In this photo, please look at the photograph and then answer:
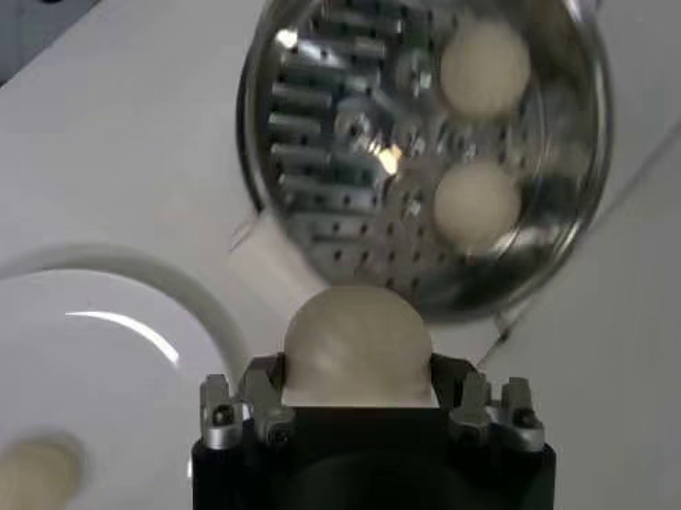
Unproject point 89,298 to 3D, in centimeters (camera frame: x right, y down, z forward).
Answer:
(-24.7, 4.3, 44.7)

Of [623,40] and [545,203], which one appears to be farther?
[623,40]

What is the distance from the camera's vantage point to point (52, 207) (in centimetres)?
44.8

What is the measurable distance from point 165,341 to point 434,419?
379 millimetres

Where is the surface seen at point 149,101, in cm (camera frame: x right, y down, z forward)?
(-19.6, -15.7, 46.9)

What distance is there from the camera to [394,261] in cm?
39.5

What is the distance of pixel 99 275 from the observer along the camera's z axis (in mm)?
441

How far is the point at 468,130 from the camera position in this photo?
40.5 centimetres

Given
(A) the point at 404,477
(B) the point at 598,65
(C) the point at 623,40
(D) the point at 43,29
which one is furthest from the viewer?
(D) the point at 43,29

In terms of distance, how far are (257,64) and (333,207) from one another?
0.121 metres

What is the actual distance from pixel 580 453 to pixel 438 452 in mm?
644

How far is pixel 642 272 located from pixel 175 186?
0.652m

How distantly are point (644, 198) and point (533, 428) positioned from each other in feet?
2.131

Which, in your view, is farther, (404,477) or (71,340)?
(71,340)

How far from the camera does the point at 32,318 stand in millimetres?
439

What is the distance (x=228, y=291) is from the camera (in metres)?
0.504

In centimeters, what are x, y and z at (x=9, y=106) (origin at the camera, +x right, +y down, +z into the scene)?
(-31.6, -14.2, 43.2)

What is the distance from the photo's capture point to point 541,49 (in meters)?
0.389

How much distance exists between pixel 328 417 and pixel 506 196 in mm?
280

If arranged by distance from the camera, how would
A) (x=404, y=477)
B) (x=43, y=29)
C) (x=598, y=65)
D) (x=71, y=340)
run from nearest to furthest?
1. (x=404, y=477)
2. (x=598, y=65)
3. (x=71, y=340)
4. (x=43, y=29)

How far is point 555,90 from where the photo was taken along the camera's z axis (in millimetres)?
397

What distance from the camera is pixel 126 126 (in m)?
0.464

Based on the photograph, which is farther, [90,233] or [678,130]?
[678,130]
